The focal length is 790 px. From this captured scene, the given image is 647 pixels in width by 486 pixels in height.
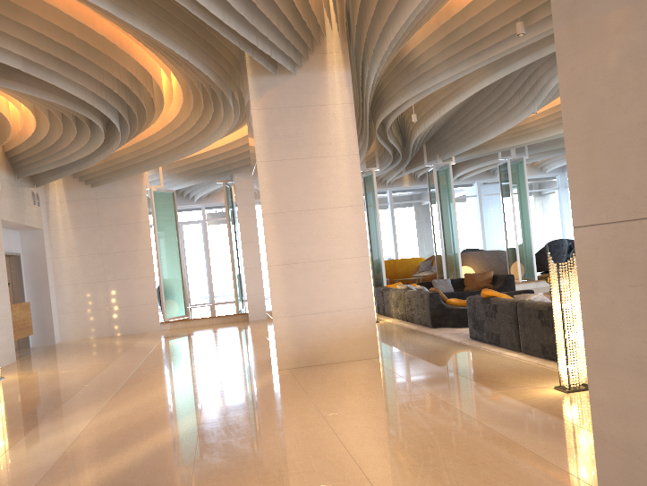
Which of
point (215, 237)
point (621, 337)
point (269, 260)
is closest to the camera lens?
point (621, 337)

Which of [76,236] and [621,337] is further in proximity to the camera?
[76,236]

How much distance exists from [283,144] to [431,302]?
162 inches

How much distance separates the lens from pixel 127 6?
23.1 feet

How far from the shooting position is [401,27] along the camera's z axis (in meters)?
8.58

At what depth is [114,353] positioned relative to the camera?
14.0 m

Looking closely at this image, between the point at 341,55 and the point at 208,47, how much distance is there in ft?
5.54

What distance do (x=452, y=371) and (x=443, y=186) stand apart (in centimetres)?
1317

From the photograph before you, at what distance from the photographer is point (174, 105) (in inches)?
535

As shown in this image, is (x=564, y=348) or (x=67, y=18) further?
(x=67, y=18)

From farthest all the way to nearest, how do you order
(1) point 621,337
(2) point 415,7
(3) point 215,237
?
(3) point 215,237
(2) point 415,7
(1) point 621,337

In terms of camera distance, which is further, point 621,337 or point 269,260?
point 269,260

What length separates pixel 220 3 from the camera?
731 centimetres

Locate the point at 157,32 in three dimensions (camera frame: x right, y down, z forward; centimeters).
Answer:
(-159, -201, 774)

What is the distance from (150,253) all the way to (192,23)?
37.3 ft

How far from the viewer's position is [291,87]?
9.63 metres

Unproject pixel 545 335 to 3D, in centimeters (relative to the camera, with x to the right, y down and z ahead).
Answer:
(223, 93, 786)

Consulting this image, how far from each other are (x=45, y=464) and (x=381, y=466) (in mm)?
2562

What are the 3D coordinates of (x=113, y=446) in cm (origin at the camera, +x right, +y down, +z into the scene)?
(-160, 155, 608)

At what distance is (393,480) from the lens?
4.32m

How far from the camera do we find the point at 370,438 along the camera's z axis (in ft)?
17.7

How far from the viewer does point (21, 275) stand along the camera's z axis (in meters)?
17.8

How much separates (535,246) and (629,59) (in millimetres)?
27908
